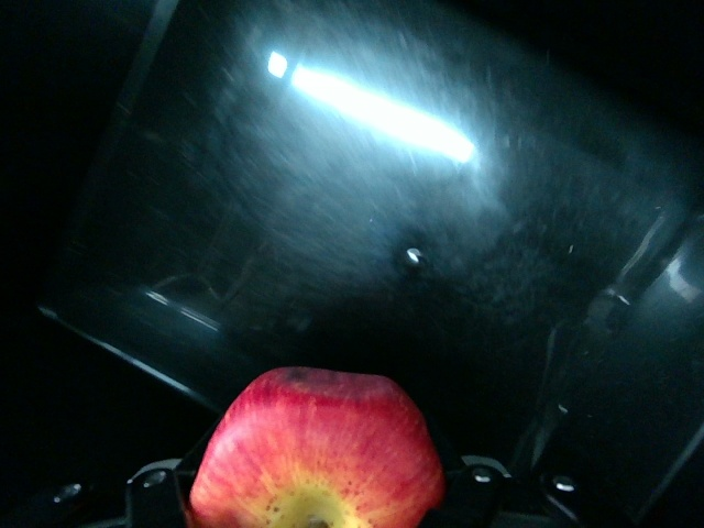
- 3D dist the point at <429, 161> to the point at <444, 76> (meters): 0.035
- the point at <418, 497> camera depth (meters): 0.090
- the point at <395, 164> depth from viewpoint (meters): 0.186
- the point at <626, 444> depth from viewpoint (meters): 0.198
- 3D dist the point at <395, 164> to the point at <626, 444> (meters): 0.169
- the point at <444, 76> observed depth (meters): 0.178
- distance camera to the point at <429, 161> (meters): 0.184
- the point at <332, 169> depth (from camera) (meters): 0.188
